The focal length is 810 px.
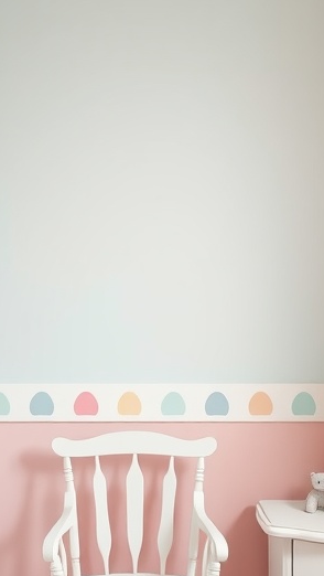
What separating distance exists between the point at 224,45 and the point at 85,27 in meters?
0.47

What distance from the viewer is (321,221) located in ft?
9.13

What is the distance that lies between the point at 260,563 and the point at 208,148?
1.42 m

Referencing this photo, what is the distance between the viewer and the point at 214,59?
110 inches

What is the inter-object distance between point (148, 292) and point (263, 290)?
0.39 meters

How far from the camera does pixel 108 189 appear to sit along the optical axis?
275 cm

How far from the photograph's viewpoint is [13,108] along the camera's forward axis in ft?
9.04

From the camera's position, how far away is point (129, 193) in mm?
2755

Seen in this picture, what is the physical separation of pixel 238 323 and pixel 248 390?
0.23 metres

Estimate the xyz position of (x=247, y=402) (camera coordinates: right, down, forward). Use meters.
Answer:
(0.29, 0.39, 2.74)

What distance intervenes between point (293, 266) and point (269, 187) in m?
0.28

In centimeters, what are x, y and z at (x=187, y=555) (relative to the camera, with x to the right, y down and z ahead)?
(9, 91, 268)

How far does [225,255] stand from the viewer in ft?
9.04

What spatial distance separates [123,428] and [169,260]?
0.59 metres

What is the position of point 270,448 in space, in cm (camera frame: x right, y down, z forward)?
(37, 55, 274)

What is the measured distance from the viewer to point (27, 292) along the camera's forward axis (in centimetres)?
272

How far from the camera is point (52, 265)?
273 cm

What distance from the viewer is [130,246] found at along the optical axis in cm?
274
